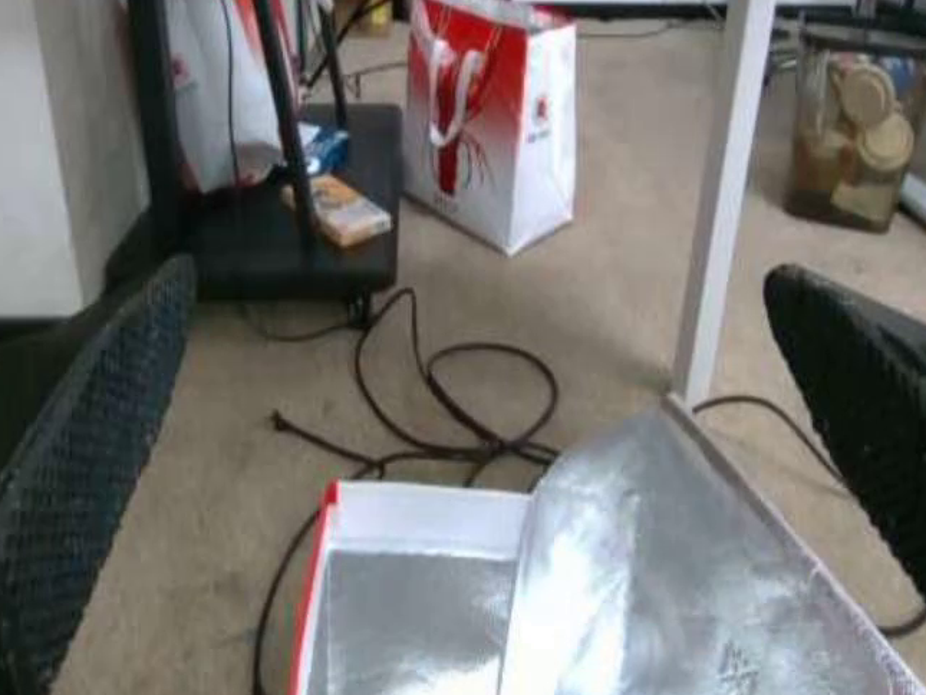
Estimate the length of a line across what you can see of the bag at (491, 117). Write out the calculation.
Physical size ≈ 31.8 cm
Edges: (406, 112), (575, 123)
Size in the image = sqrt((575 - 406)^2 + (123 - 112)^2) = 169 px
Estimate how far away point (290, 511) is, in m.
0.755
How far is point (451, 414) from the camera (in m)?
0.884
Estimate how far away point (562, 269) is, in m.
1.191
